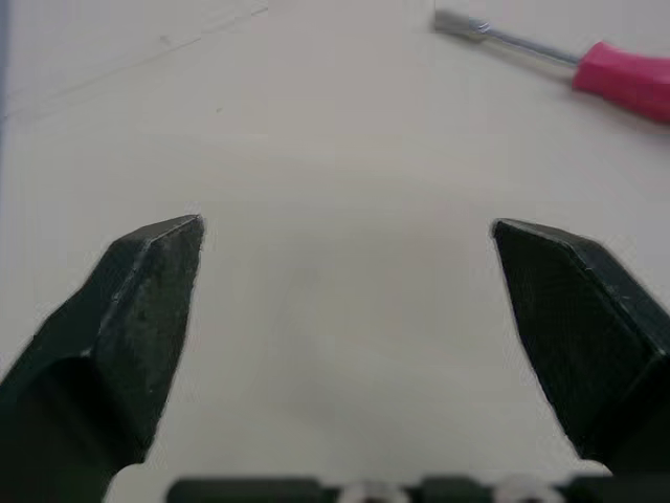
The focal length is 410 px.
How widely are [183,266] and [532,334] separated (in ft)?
0.236

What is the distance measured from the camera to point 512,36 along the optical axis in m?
0.226

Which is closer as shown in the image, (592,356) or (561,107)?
(592,356)

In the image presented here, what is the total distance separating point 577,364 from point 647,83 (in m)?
0.169

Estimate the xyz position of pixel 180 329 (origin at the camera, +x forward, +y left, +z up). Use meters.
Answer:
(0.082, 0.031, -0.016)

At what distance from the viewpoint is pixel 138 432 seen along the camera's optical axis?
6.5cm

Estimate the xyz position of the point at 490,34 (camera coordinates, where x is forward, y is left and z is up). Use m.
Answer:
(0.226, -0.086, 0.120)

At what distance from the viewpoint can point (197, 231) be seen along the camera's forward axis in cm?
9.5

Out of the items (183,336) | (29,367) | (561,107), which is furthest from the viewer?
(561,107)

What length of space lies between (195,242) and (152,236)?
2.0 centimetres

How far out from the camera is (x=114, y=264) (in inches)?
2.60

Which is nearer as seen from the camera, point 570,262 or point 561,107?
point 570,262

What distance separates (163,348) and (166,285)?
0.011 m

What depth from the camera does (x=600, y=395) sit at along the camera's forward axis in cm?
6.3

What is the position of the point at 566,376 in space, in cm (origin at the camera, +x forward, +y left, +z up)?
(7.1, -4.0, -2.2)

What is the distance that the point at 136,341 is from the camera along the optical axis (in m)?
0.063

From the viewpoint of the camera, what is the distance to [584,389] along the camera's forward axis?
66 mm

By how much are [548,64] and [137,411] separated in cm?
23.5

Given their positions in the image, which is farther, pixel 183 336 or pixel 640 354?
pixel 183 336

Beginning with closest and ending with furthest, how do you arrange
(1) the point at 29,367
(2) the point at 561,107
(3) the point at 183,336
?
(1) the point at 29,367 → (3) the point at 183,336 → (2) the point at 561,107

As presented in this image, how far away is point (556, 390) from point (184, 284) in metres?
0.074

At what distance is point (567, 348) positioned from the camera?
7.0 centimetres

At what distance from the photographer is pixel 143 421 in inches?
2.60
